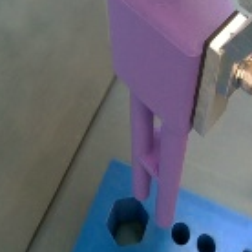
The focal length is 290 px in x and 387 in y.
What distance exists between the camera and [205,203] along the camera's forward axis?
0.30 meters

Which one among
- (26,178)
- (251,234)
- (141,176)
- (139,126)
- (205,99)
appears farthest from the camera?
(26,178)

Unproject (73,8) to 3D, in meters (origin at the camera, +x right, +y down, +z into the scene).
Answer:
(-0.074, -0.126, 0.414)

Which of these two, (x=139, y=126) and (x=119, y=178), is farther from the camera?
(x=119, y=178)

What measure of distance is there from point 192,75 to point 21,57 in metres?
0.28

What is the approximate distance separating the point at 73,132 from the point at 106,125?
50 mm

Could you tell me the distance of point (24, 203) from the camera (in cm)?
33.9

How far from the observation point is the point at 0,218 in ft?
1.05

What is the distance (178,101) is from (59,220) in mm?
264

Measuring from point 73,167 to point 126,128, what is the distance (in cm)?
8.5

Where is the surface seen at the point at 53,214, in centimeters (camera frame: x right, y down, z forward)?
(-8.9, 8.3, 36.0)

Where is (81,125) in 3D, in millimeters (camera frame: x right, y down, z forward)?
(-62, -1, 406)

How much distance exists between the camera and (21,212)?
335 millimetres

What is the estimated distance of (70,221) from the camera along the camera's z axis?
0.35 m

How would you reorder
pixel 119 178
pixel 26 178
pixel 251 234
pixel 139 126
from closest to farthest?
pixel 139 126
pixel 251 234
pixel 119 178
pixel 26 178

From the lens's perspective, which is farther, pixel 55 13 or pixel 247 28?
pixel 55 13

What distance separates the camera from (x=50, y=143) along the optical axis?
1.212 feet

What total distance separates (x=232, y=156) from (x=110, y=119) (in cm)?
17.7

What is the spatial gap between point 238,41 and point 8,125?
288 mm

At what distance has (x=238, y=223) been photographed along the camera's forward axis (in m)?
0.28

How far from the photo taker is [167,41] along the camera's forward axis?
0.12 meters

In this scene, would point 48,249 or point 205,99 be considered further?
point 48,249

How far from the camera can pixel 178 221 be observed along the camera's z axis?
0.952ft
